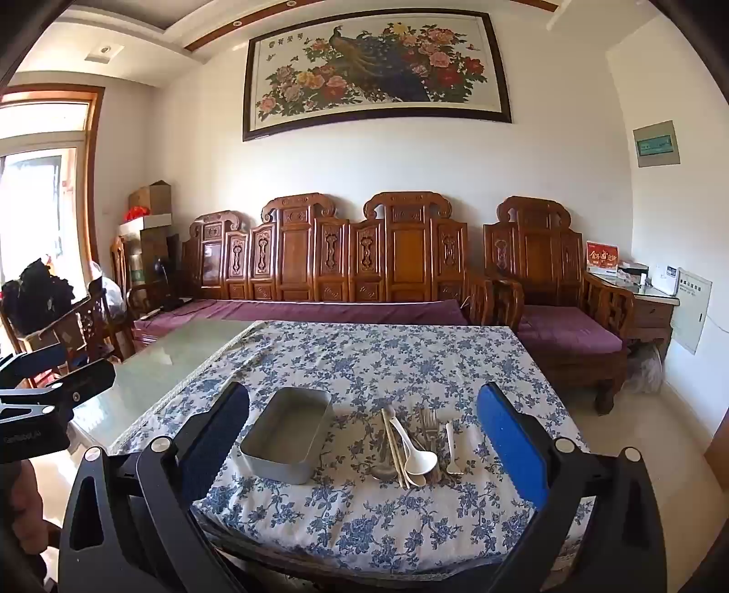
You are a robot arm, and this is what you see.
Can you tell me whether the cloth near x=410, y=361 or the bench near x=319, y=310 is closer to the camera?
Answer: the cloth
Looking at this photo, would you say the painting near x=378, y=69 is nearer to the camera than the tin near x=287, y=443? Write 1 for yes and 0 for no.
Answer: 0
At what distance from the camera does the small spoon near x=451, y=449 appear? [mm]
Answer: 437mm
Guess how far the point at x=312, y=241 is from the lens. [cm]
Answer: 170.3cm
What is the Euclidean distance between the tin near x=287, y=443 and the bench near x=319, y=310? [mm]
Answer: 1086mm
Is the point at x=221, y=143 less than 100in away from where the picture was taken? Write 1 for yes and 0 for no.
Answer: 1
